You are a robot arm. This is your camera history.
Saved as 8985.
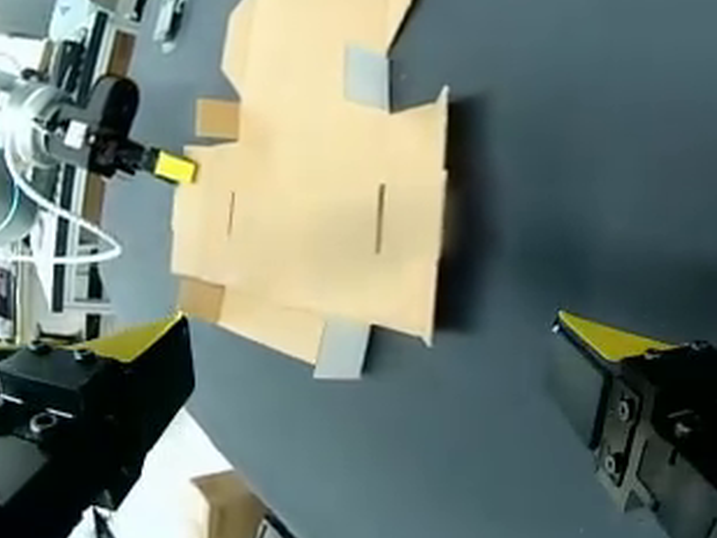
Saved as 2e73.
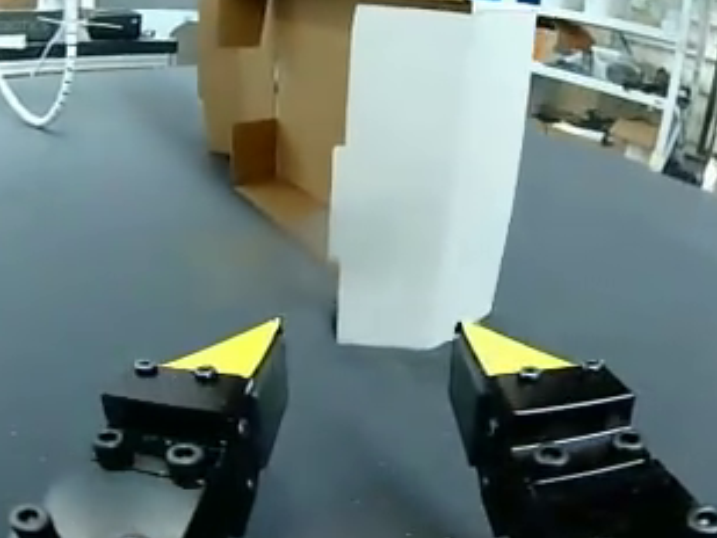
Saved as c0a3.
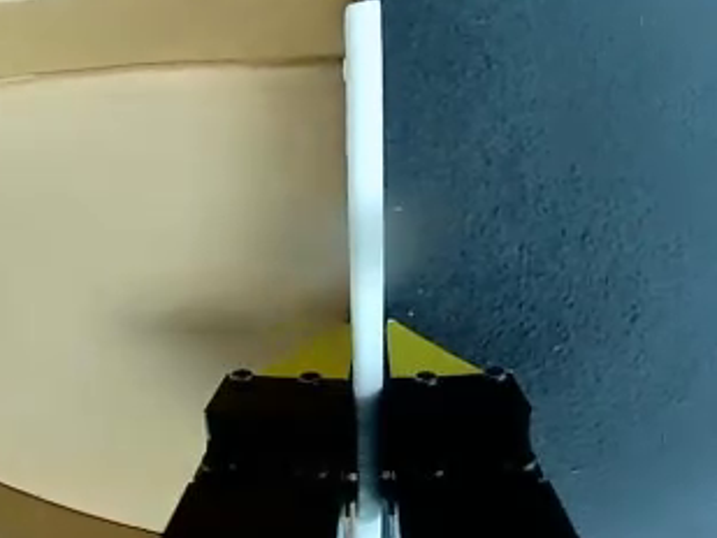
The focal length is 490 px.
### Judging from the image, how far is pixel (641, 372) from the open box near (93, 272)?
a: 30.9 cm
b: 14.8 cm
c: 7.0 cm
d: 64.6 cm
b: 14.8 cm

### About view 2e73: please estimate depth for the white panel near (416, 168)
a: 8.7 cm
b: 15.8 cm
b: 15.8 cm

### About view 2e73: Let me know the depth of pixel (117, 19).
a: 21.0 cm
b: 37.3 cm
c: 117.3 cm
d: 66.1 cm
c: 117.3 cm

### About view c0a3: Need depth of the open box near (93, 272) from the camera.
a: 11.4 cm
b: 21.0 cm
a: 11.4 cm

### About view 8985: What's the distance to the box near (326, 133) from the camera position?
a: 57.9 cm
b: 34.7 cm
b: 34.7 cm

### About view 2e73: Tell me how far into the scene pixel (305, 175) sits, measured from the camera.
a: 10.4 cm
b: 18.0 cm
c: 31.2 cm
c: 31.2 cm

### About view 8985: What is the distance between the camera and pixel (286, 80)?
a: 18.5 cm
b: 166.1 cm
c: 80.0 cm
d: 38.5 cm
d: 38.5 cm

